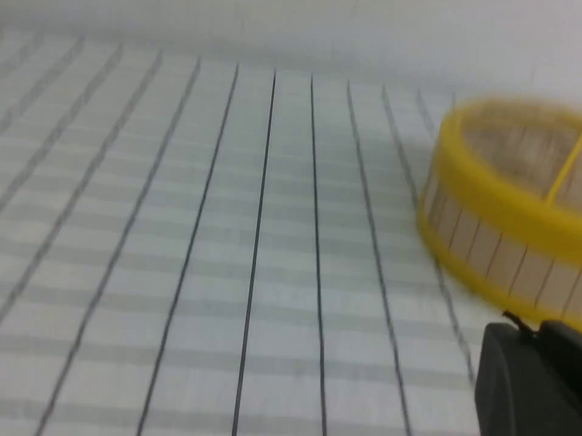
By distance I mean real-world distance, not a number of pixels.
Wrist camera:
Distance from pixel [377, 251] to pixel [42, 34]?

57.4 cm.

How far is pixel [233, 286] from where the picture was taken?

38.5 cm.

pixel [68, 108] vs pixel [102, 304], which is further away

Pixel [68, 108].

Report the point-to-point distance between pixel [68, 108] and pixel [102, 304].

30.4 cm.

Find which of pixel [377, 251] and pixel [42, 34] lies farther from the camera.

Pixel [42, 34].

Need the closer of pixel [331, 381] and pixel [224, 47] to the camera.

Pixel [331, 381].

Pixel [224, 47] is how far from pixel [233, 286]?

44.8 cm.

